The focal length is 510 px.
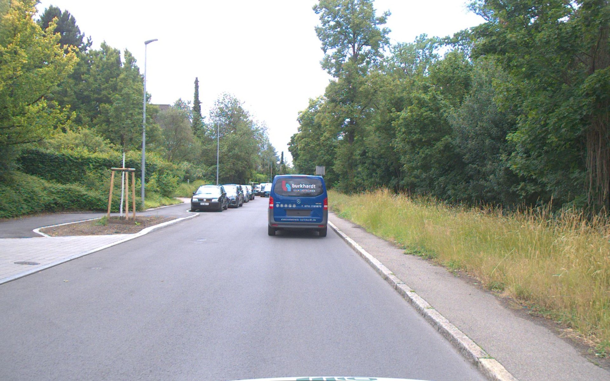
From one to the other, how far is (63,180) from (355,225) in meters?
13.8

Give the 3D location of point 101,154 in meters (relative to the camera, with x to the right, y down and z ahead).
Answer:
(-11.39, -1.71, 28.06)

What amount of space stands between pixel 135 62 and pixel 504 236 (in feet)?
45.0

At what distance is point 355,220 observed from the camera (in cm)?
2214

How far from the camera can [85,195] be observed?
72.0 ft

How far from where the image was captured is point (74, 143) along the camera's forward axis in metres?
27.1

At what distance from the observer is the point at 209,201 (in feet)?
92.8

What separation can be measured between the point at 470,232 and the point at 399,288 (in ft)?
13.8

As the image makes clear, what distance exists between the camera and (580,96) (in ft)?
48.7

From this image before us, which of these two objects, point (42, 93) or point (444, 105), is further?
point (444, 105)

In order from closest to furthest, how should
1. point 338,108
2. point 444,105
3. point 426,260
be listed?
point 426,260, point 444,105, point 338,108

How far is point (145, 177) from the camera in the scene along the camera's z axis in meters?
25.9

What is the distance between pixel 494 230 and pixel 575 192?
10.8m

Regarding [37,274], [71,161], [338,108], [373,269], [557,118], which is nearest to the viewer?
[37,274]

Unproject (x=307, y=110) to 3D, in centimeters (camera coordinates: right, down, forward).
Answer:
(-47, -1117, 7817)

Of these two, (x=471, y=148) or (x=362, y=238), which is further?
(x=471, y=148)

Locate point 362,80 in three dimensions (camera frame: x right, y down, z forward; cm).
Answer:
(451, -875, 4416)

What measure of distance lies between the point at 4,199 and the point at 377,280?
15149 millimetres

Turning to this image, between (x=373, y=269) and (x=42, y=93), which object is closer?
(x=373, y=269)

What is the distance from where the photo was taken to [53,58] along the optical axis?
17.4 m

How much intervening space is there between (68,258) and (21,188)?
11299 mm

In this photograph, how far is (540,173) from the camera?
18432 mm

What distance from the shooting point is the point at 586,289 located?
19.3ft
